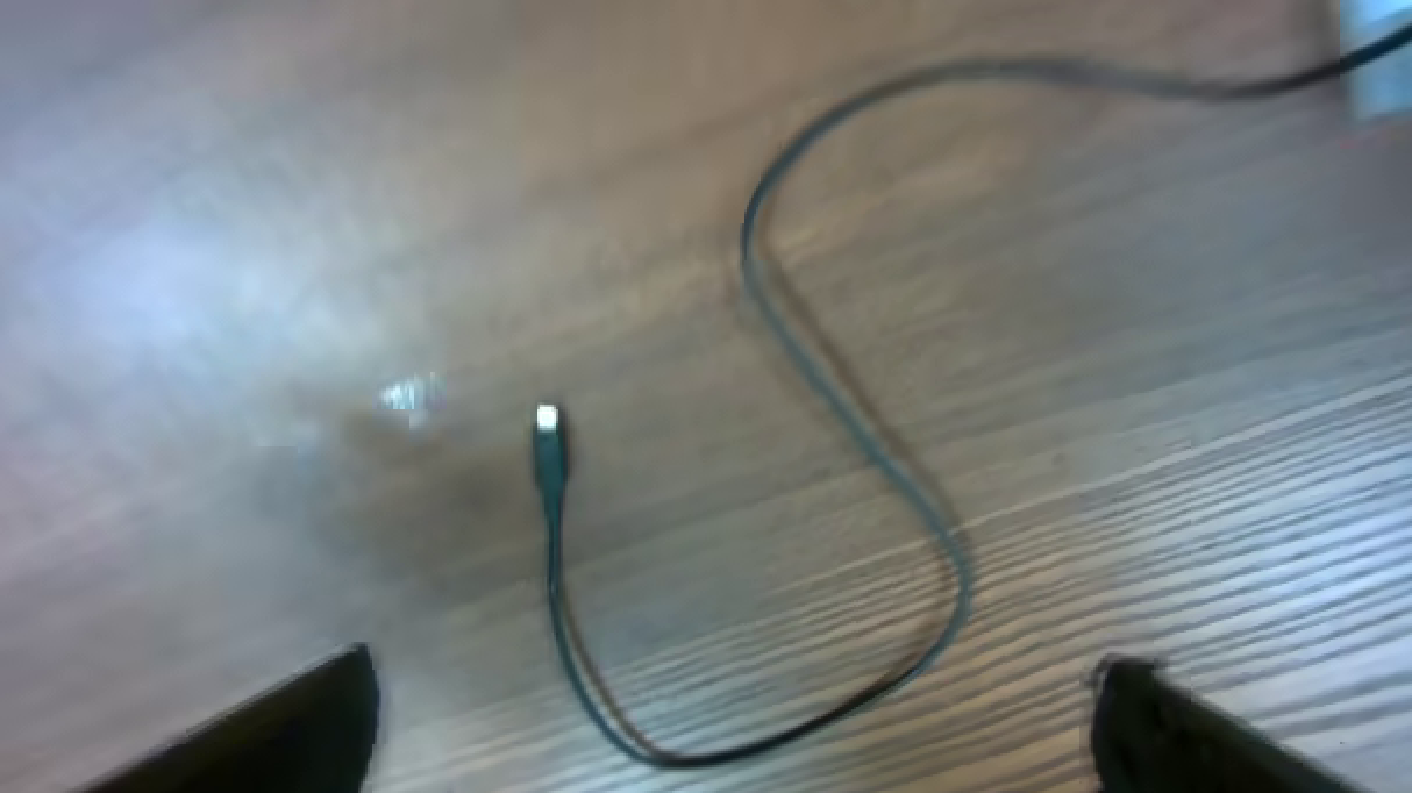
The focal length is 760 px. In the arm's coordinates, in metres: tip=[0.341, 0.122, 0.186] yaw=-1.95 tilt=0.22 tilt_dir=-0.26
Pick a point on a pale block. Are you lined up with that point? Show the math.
Pale block: at (1408, 56)
Going straight down, the gripper lands at: (753, 397)
Offset right in the image ≈ 0.211 m
Offset up in the image ≈ 0.118 m
Image right, in the arm's axes = (cos(yaw), sin(yaw)) = (cos(-1.95), sin(-1.95)) = (-0.370, -0.929)
Image up, in the arm's axes = (-sin(yaw), cos(yaw)) = (0.929, -0.370)
Move = offset right × image right + offset up × image up = 0.211 × (-0.370, -0.929) + 0.118 × (0.929, -0.370) = (0.032, -0.240) m
New position = tip + move = (0.341, 0.122) + (0.032, -0.240) = (0.373, -0.118) m
Distance to move = √(0.032² + (-0.240)²) = 0.242 m
Lined up (within 0.02 m)? 0.242 ≥ 0.02, so no
